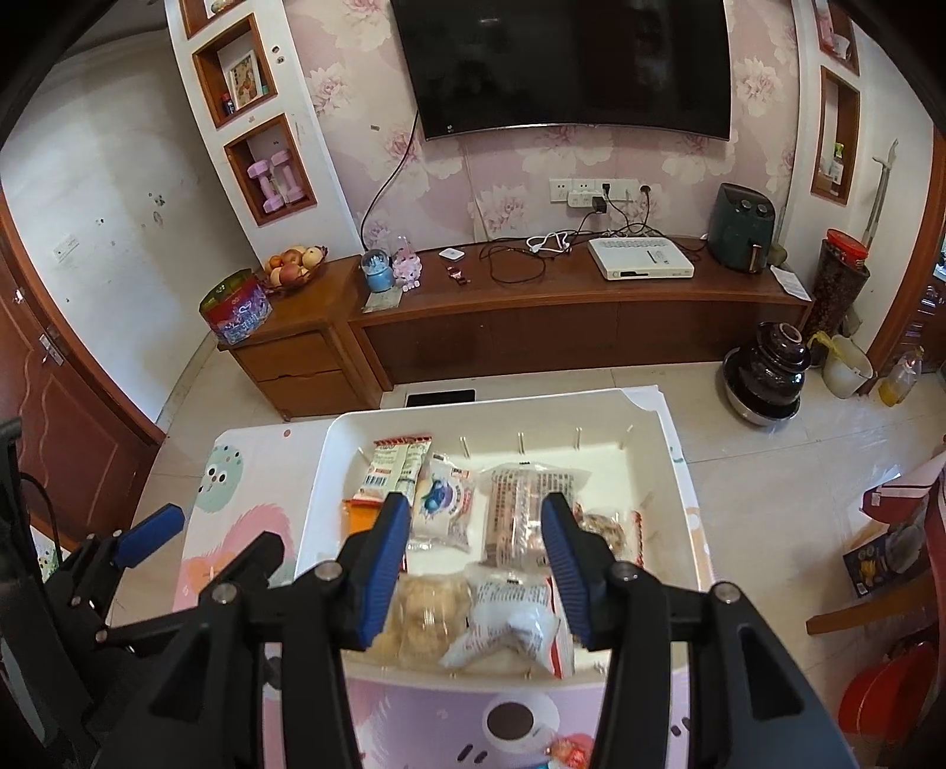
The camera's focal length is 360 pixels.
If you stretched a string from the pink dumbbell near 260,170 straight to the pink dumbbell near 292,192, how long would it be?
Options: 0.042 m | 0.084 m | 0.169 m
0.169 m

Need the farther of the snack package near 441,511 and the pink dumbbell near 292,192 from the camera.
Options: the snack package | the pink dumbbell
the pink dumbbell

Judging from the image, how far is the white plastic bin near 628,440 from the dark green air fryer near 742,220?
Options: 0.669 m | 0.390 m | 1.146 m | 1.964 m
1.146 m

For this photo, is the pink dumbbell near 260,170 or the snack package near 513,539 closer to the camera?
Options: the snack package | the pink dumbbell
the snack package

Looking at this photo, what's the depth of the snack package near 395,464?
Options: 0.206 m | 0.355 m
0.355 m

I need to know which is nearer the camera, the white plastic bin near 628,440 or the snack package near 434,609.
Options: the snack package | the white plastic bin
the snack package

